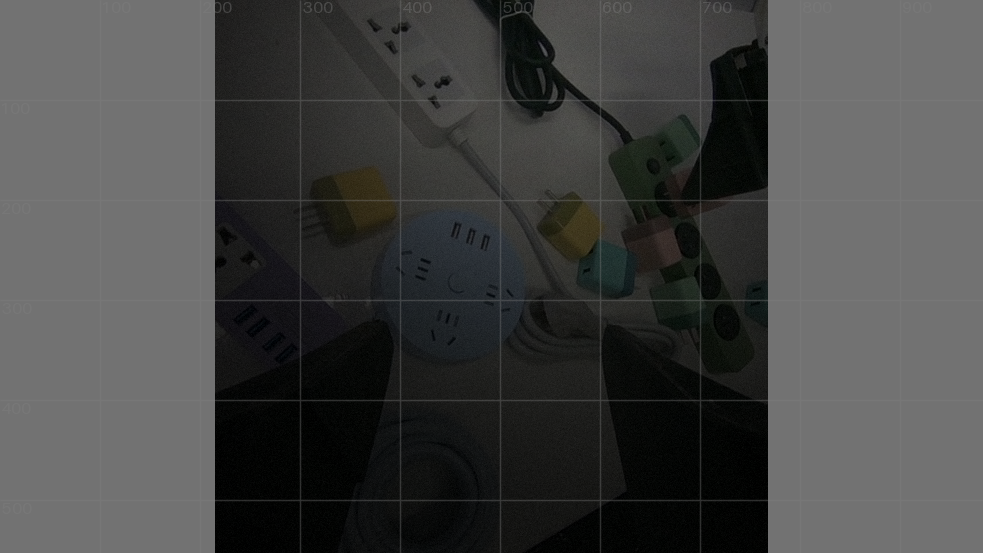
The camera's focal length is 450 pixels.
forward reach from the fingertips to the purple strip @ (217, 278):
7.4 centimeters.
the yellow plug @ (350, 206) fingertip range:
18.7 centimeters.
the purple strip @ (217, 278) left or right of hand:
Left.
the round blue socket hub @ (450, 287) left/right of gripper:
Left.
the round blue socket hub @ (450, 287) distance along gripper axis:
11.1 centimeters.
